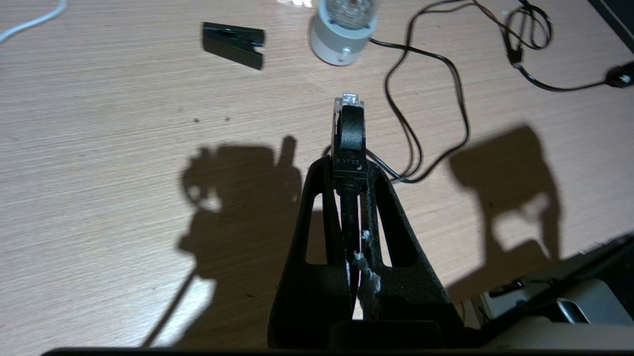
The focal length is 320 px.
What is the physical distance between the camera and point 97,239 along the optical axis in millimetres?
247

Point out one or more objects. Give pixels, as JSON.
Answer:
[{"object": "ethernet cable", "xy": [349, 129]}]

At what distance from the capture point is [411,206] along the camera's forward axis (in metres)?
0.32

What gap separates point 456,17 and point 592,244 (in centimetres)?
31.7

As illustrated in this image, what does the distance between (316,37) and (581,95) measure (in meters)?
0.36

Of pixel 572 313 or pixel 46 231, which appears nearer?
pixel 46 231

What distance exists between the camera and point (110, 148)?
10.51 inches

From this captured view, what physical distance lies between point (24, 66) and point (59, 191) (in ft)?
0.38

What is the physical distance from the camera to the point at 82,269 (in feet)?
0.78

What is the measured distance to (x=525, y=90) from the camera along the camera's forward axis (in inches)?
15.77

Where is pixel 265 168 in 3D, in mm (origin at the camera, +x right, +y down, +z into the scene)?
(-46, -12, 290)

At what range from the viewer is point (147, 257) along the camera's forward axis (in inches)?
9.88

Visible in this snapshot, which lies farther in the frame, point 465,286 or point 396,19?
point 396,19

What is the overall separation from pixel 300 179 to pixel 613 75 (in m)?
0.46

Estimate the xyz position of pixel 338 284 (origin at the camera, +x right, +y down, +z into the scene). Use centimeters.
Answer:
(0.6, 2.7, 8.6)

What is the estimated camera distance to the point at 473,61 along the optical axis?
0.40m

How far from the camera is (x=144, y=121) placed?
28.1 cm

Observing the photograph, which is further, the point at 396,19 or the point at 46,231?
the point at 396,19
